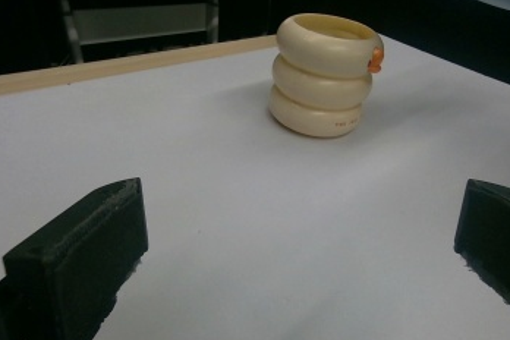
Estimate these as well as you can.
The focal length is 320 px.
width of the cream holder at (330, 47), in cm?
I'd say 9.6 cm.
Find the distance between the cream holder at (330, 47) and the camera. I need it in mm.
Close to 271 mm.
